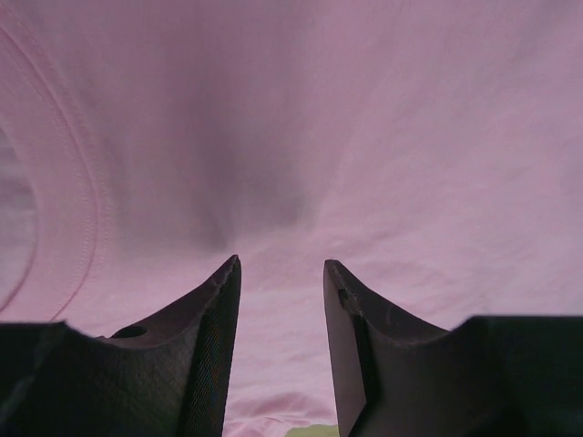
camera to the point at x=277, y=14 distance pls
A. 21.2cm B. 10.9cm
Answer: B.
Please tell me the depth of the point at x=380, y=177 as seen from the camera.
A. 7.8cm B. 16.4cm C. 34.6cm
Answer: B.
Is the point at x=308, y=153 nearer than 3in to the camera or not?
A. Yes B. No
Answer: B.
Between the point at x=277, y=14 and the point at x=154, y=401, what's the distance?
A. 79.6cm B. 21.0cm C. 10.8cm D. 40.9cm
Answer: C.
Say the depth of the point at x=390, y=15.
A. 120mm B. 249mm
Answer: A.
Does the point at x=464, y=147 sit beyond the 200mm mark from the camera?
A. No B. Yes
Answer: A.
